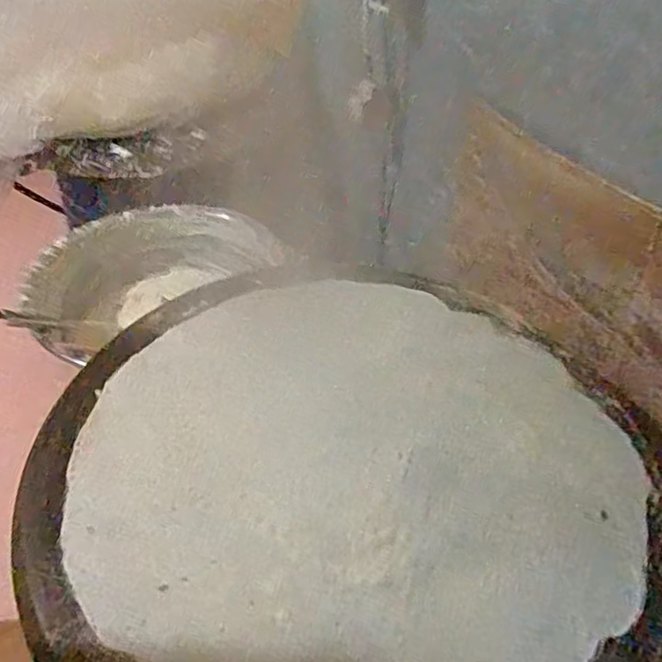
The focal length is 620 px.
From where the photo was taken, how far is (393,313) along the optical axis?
26.24 inches

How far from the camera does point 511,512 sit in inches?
19.81

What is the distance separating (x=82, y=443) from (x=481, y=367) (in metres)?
0.375

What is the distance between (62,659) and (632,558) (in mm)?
413

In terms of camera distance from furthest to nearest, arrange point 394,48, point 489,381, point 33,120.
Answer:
1. point 33,120
2. point 394,48
3. point 489,381

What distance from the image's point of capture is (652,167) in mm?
614

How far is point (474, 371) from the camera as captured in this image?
0.606 m

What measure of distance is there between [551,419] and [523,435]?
3.3 centimetres

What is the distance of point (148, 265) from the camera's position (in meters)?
1.064

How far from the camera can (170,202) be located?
104.3 centimetres

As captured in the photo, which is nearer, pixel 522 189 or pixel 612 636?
pixel 612 636

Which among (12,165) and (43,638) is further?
(12,165)

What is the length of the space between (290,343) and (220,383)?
86 millimetres

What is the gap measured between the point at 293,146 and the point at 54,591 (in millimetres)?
814

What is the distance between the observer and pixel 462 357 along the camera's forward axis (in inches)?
24.40

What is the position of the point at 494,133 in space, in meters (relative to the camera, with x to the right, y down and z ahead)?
(0.205, -0.251, 0.803)

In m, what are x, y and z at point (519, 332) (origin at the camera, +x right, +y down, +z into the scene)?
(0.192, 0.001, 0.651)

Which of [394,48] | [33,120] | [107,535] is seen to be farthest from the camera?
[33,120]

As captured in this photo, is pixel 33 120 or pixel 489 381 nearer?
pixel 489 381

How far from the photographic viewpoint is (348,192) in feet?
3.380

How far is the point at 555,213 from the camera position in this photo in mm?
741

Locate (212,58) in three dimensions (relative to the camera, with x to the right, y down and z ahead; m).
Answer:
(-0.213, -0.488, 1.097)

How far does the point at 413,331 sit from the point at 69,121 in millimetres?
746
